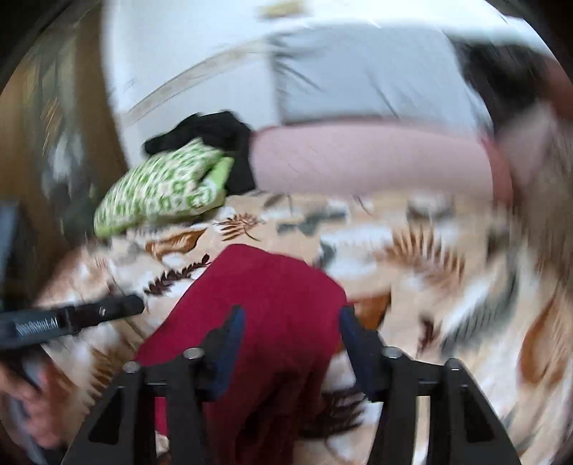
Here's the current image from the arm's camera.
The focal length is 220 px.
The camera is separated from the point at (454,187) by 371 mm.
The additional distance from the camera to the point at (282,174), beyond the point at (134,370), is 453 mm.
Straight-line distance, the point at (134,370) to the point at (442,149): 592 mm.
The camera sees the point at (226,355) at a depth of 83 mm.
